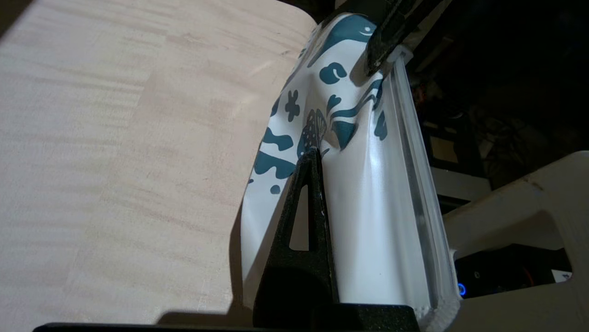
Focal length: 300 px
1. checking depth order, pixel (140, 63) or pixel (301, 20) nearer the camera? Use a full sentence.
Depth-wise, of pixel (140, 63) and pixel (301, 20), the nearer is pixel (140, 63).
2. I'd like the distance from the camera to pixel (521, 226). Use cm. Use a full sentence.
The image puts pixel (521, 226) at a depth of 29.9 centimeters.
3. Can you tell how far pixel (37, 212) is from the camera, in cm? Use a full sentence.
The image puts pixel (37, 212) at a depth of 13.9 centimeters.
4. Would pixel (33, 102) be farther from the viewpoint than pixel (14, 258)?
Yep
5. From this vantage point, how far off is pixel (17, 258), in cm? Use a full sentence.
Pixel (17, 258) is at a depth of 12.8 centimeters.
